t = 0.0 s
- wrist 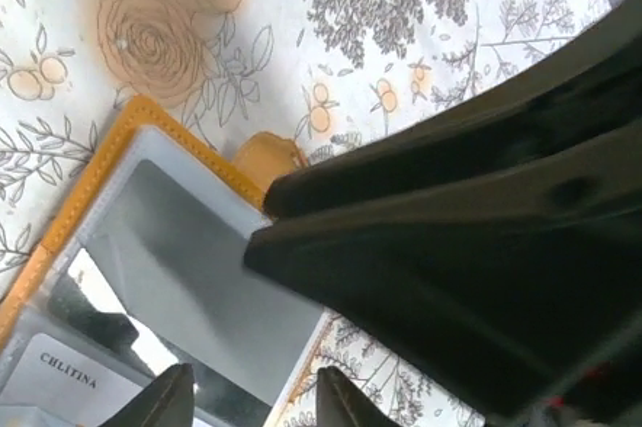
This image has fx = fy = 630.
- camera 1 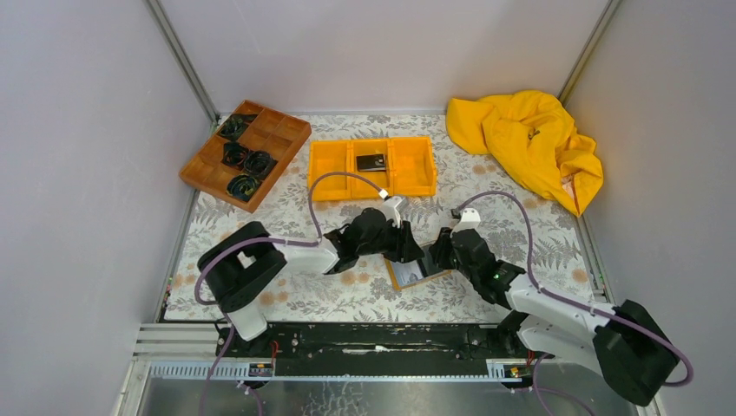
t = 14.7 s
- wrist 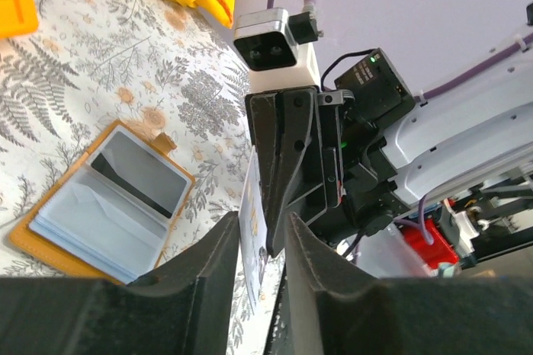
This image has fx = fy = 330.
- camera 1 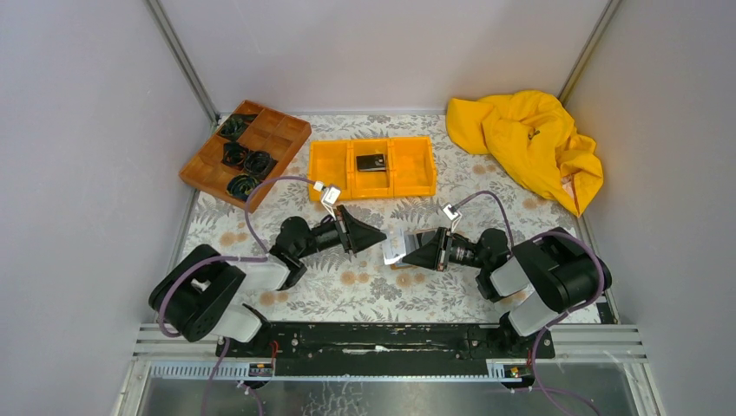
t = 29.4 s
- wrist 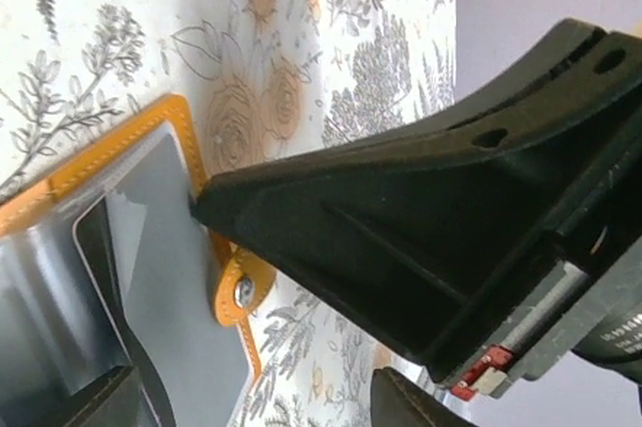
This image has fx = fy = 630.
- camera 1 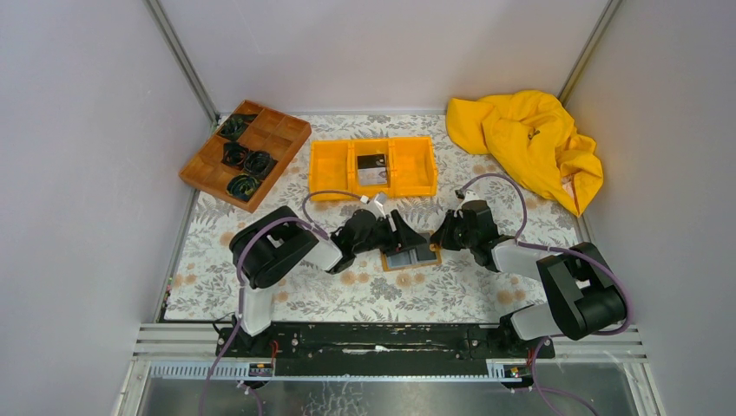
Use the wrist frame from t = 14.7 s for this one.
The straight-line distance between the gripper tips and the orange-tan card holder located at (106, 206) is 17 centimeters.
